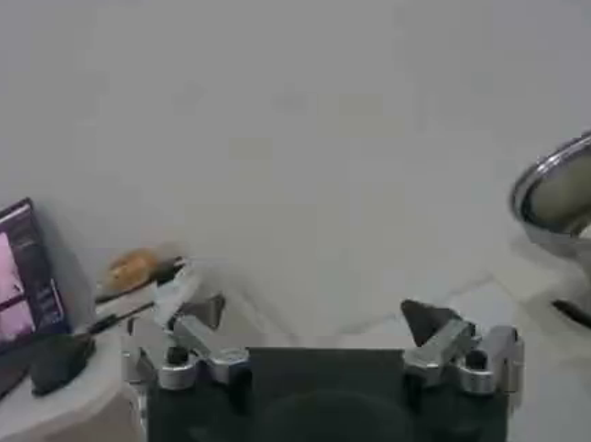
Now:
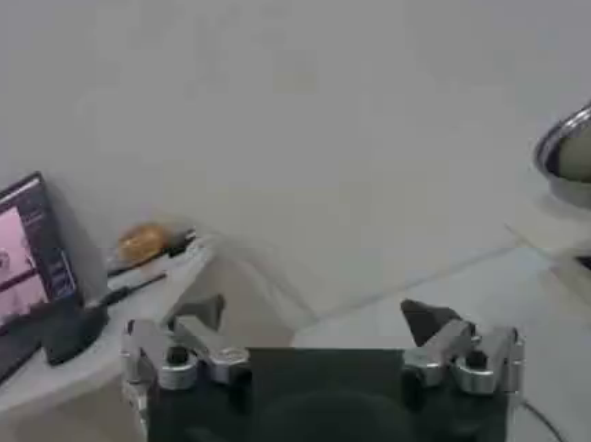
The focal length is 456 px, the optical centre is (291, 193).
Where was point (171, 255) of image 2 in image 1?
[159, 283]
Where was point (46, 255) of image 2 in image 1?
[34, 281]
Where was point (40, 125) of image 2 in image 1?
[33, 152]
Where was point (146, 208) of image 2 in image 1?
[136, 235]
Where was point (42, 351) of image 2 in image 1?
[28, 380]
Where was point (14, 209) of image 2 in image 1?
[3, 235]
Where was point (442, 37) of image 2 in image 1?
[426, 76]
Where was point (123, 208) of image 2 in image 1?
[113, 235]
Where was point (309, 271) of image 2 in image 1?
[296, 300]
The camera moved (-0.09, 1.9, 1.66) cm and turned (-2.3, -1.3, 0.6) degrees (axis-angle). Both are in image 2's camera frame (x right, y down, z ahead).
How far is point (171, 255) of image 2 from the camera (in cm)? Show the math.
Same point in image 1: (159, 283)
Lens distortion: small
With the camera's turn undone = (159, 283) rotated by (2.3, 1.3, -0.6) degrees = (172, 265)
Shift in y = 265 - 255 = 10 px
Pixels from centre = 265 - 193 = 72 px
Depth = (focal length * move down - pixels from centre * move ahead) / shift = (456 * 1.9 - 72 * 1.66) / 10 = (866.4 - 119.52) / 10 = 746.88 / 10 = 74.7 cm
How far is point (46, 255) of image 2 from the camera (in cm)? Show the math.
Same point in image 1: (34, 281)
Lens distortion: small
With the camera's turn undone = (34, 281) rotated by (2.3, 1.3, -0.6) degrees = (50, 264)
Shift in y = 264 - 255 = 9 px, too small to triangulate
Depth ≈ 80.0 cm
